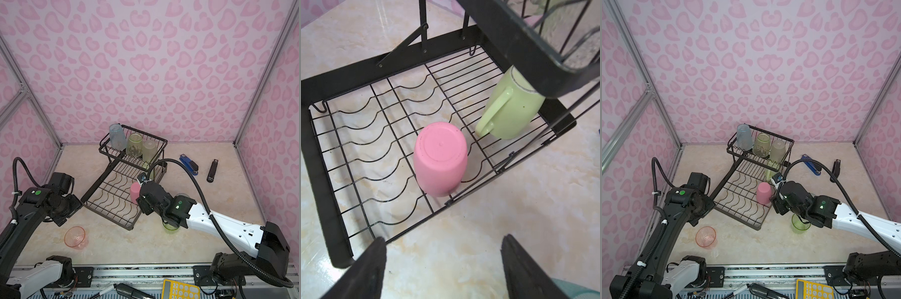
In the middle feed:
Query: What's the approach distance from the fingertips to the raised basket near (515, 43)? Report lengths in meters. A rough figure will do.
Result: Something like 0.04 m.
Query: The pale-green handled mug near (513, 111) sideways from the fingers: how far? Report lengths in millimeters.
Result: Estimate: 108 mm right.
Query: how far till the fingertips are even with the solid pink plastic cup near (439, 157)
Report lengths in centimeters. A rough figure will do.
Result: It's 10 cm.
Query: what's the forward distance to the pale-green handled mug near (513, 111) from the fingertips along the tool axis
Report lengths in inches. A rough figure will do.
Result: 7 in in the pointing direction.
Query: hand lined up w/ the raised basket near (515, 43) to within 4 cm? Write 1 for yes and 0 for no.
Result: 0
